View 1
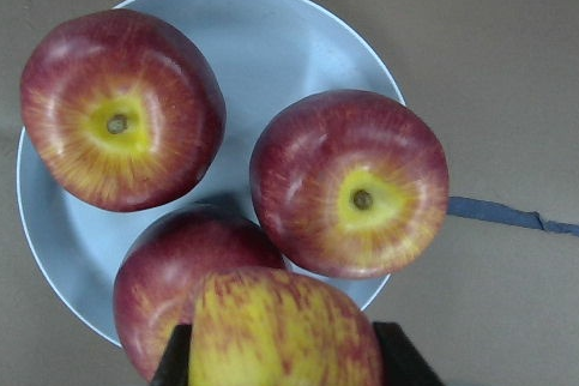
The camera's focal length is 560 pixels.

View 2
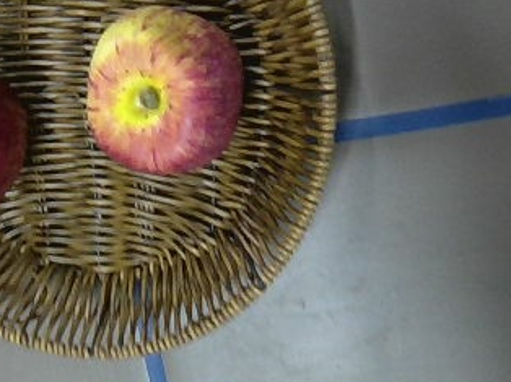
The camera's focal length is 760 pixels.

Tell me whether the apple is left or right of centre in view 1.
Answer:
left
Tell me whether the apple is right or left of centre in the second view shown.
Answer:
left
